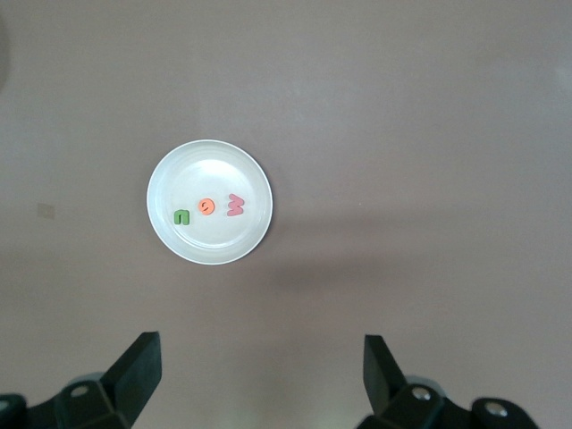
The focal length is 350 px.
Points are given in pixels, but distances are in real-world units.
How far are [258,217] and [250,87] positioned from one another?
0.669ft

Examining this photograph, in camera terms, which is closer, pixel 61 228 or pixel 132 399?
pixel 132 399

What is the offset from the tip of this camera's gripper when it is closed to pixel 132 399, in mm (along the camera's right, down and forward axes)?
(-45, 5, -42)

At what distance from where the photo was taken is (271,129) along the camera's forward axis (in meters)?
0.544

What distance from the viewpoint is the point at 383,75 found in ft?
1.719

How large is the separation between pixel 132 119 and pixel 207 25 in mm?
187

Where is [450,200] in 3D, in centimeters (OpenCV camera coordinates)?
(25.9, -2.4, 55.1)

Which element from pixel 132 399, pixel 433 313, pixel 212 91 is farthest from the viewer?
pixel 433 313

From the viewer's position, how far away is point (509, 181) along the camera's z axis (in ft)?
1.779

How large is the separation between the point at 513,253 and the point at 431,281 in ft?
0.456

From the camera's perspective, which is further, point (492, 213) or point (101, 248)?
point (101, 248)

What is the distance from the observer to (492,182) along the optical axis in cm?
54.4

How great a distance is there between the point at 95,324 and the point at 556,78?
0.854m

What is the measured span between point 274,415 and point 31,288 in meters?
0.491

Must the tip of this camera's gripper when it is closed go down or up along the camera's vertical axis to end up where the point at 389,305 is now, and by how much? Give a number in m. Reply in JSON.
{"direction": "down", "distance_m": 0.091}

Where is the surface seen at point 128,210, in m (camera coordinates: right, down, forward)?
(-0.268, -0.009, 0.576)

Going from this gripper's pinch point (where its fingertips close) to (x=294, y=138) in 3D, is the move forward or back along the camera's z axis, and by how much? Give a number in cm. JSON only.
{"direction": "forward", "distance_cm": 38.2}

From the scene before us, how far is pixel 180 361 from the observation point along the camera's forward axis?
618 mm

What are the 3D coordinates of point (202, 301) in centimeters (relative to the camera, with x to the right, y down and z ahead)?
(-14.8, 14.8, 59.7)

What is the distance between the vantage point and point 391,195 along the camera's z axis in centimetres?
55.4

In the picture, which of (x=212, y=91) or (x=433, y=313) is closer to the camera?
(x=212, y=91)

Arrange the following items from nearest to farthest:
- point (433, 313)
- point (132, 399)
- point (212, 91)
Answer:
point (132, 399) < point (212, 91) < point (433, 313)

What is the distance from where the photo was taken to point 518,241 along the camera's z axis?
557 millimetres

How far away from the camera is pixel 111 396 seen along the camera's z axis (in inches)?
4.41

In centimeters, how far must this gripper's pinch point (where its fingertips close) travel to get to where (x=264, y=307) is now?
44.2

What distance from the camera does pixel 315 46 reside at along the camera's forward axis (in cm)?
52.1

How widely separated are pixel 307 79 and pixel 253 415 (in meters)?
0.590
